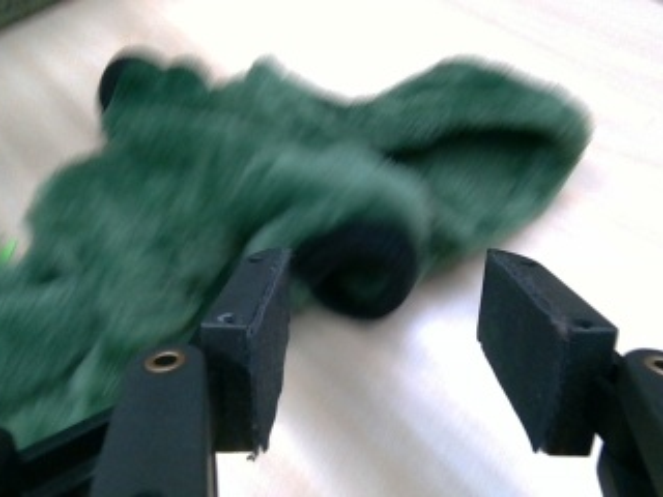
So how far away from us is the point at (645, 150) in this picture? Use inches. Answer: 8.1 inches
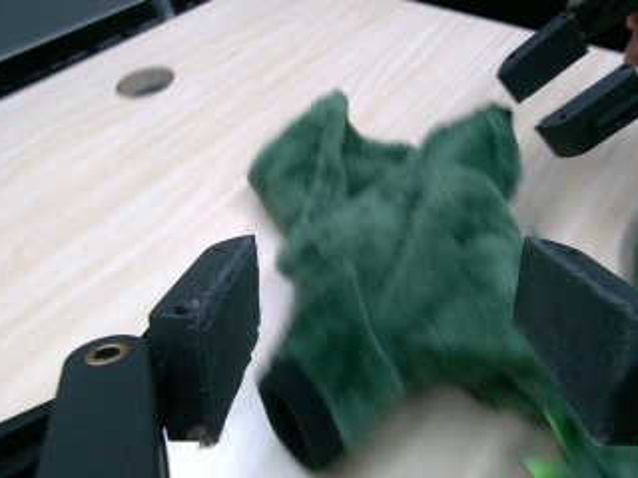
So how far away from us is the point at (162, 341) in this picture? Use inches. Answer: 2.8 inches
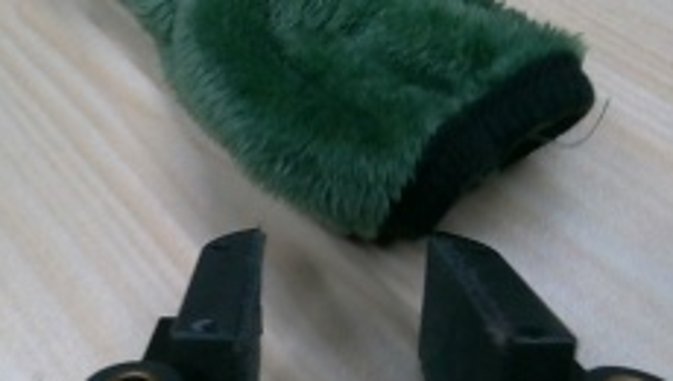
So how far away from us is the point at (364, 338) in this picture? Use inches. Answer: 4.5 inches
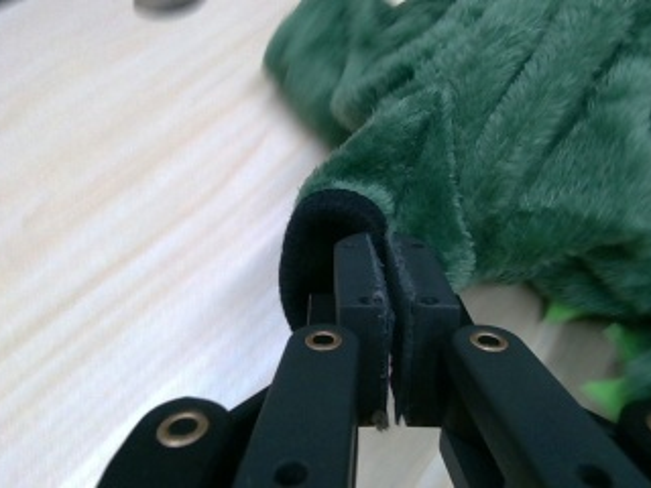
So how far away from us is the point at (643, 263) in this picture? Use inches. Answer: 4.9 inches
